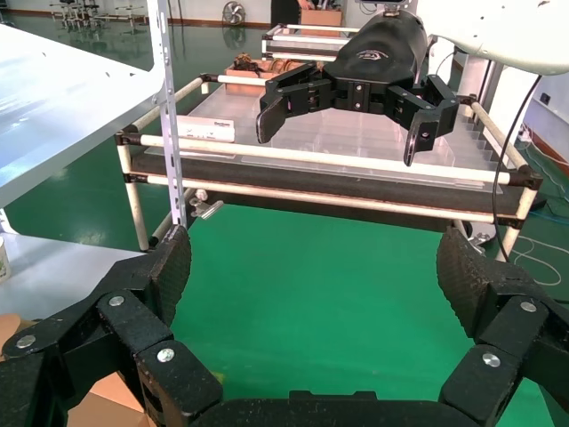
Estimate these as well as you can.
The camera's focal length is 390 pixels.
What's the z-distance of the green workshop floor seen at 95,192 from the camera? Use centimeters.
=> about 236.6 cm
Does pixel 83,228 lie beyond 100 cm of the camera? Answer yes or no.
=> yes
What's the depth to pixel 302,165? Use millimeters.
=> about 1057 mm
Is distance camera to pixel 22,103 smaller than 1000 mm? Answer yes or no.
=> yes
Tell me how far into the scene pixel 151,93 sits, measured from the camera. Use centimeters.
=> about 58.0 cm
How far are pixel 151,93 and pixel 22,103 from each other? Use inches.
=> about 6.4 in
